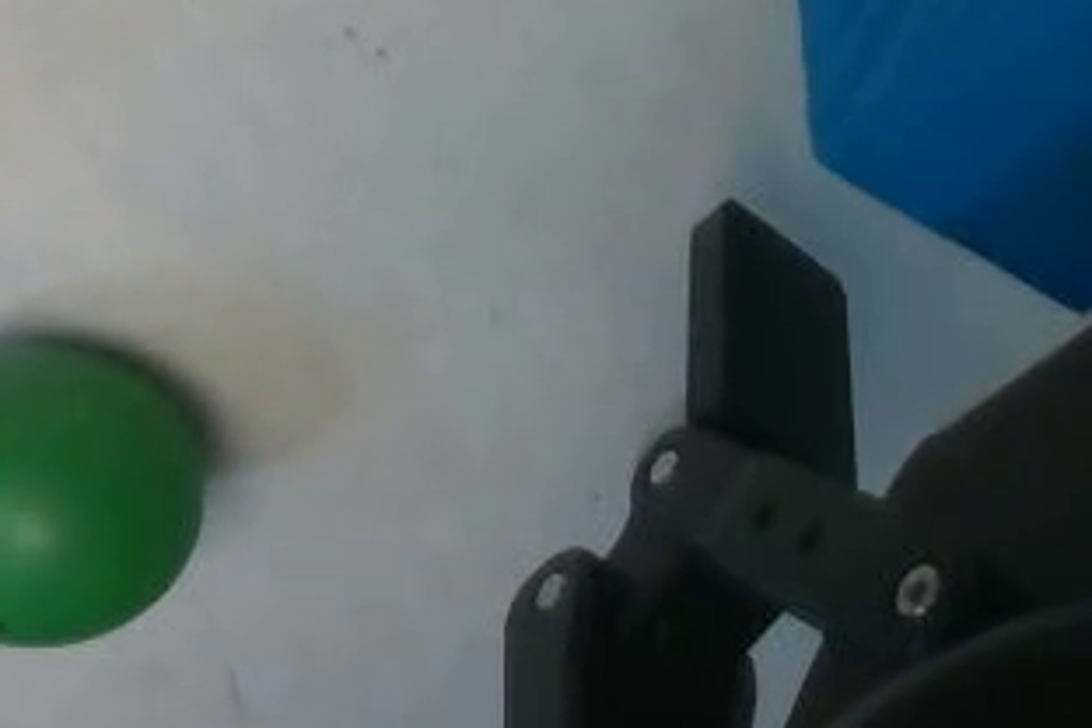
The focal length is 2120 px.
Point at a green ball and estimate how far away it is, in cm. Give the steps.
Location: (40, 477)
Endpoints: (16, 641), (59, 340)
Span in the image = sqrt((59 - 16)^2 + (641 - 340)^2) = 304 px
Actual span ≈ 4.2 cm
Depth = focal length * actual span / span in the image = 2120 * 4.2 / 304 = 29.3 cm
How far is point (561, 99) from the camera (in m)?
0.287
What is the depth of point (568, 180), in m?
0.296
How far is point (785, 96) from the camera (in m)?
0.288
